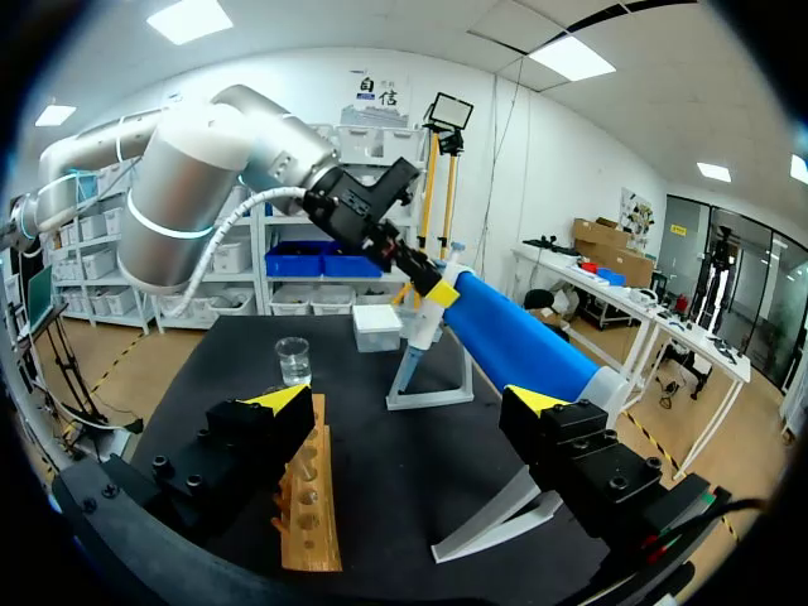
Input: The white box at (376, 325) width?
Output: 10.7 cm.
